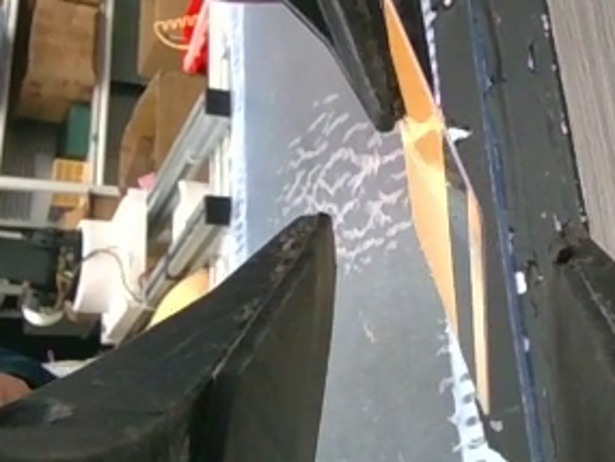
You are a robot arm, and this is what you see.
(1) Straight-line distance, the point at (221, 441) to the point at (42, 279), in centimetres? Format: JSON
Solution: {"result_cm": 113}
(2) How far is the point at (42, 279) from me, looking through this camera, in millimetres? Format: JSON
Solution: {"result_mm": 1169}
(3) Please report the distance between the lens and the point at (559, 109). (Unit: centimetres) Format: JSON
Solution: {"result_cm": 42}
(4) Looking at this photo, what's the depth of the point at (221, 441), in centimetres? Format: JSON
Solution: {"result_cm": 8}
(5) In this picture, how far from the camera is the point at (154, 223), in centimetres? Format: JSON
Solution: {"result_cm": 114}
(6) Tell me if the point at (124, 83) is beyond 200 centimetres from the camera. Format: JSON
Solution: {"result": true}
